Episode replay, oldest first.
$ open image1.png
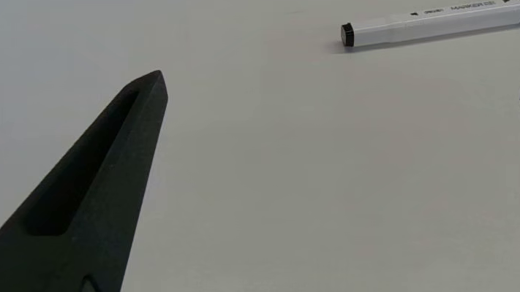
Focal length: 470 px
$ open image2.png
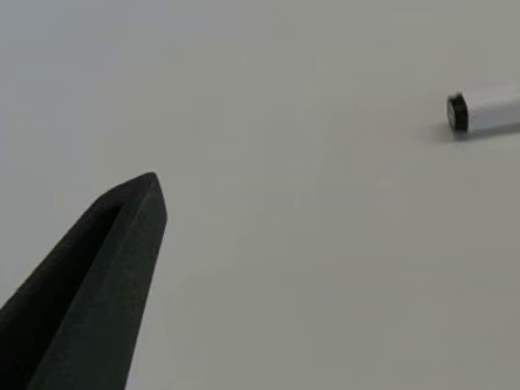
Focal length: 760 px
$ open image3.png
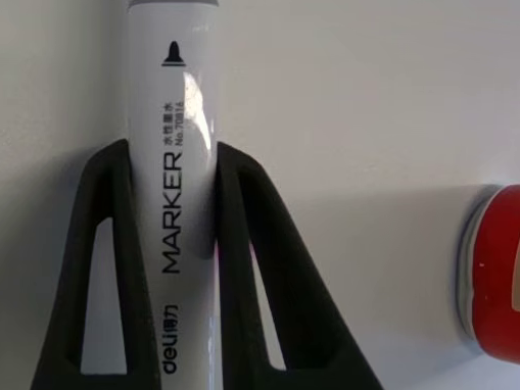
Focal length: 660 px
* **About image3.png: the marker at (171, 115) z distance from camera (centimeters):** 11.4
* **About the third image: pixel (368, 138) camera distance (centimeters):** 20.1
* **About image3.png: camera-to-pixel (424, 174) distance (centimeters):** 22.0
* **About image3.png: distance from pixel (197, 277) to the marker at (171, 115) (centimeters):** 2.9
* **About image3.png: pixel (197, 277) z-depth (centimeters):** 11.6
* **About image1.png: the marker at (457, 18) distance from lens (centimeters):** 27.3
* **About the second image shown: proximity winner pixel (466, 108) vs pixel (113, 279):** pixel (113, 279)
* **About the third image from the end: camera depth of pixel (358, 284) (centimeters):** 18.5
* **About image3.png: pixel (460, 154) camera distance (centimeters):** 23.4
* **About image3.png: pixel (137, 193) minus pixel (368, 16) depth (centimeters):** -8.6
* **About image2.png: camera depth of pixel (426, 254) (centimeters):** 24.2
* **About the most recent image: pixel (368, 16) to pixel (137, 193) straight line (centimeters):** 11.3
